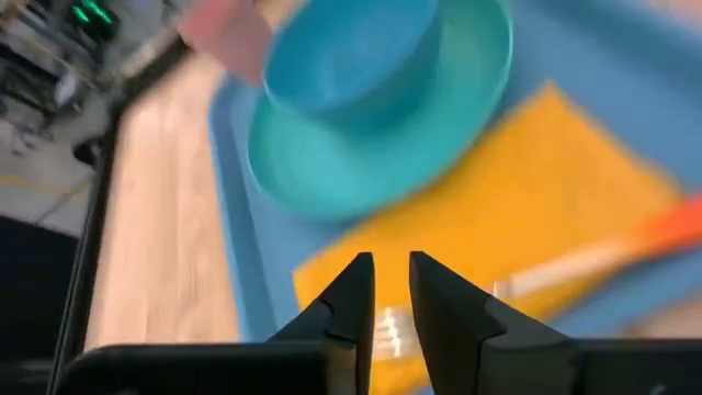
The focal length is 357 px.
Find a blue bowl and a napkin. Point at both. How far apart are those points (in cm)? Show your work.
Blue bowl: pixel (351, 55), depth ~ 32.4 cm
Napkin: pixel (495, 220), depth ~ 22.5 cm
Gap in the image plane ~ 17.2 cm
Depth gap = 32.4 - 22.5 = 9.9 cm
Total distance = sqrt(gap in the image plane**2 + depth gap**2) = sqrt(17.2**2 + 9.9**2) = 19.8 cm
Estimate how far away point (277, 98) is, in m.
0.270
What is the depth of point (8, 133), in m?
3.821
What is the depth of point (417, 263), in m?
0.096
